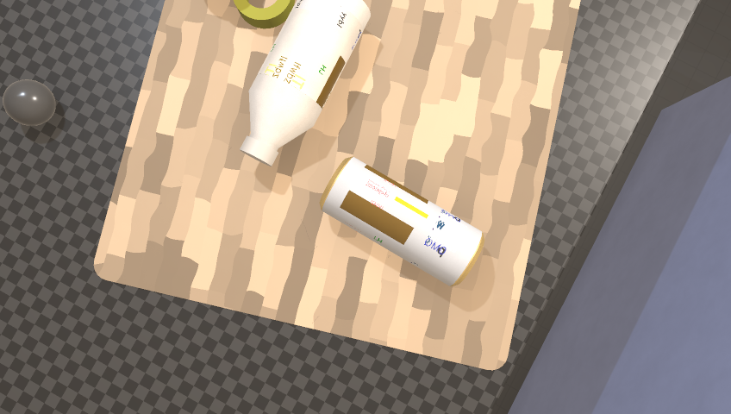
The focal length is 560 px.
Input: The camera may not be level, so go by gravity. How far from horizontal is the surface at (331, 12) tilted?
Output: 13 degrees
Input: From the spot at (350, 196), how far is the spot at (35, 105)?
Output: 11.1 in
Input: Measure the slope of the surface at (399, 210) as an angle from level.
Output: 9 degrees
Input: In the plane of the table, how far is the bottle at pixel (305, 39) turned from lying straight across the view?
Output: 63 degrees
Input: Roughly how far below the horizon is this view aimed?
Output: 85 degrees
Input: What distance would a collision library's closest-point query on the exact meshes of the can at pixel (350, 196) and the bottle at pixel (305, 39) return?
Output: 1.6 in
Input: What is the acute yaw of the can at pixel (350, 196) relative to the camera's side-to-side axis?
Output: 30 degrees
